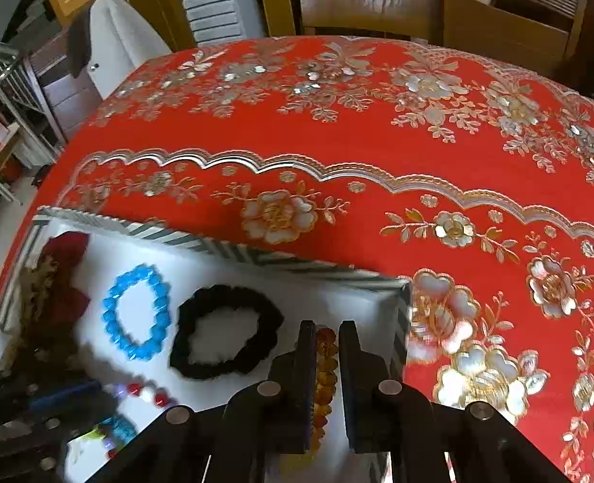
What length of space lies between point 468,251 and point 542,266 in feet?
0.202

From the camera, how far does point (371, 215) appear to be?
0.188m

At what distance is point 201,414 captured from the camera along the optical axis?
70 mm

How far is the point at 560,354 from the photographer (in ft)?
0.398

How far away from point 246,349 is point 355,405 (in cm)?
9.3

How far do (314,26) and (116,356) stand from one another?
833mm

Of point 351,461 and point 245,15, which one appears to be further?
point 245,15

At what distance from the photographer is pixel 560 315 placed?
133 mm

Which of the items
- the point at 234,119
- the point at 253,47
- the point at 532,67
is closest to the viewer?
the point at 234,119

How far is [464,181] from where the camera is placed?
0.629ft

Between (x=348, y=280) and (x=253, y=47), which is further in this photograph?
(x=253, y=47)

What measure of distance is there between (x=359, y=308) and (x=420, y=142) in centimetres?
14.7

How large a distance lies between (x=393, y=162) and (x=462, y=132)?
0.080m

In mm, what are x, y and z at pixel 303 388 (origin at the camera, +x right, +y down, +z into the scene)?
(1, 42, 78)

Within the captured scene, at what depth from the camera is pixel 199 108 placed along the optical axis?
283 millimetres

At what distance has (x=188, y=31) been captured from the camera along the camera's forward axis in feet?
2.507

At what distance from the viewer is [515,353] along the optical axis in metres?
0.131

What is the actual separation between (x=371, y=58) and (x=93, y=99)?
773 millimetres

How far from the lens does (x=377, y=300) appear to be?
5.86 inches

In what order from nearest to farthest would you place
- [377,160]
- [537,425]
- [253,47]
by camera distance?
[537,425], [377,160], [253,47]

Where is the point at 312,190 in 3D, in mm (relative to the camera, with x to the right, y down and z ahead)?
(10, -36, 205)

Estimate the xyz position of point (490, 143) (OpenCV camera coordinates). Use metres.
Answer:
(0.166, -0.088, 0.207)

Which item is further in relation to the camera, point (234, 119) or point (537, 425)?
point (234, 119)
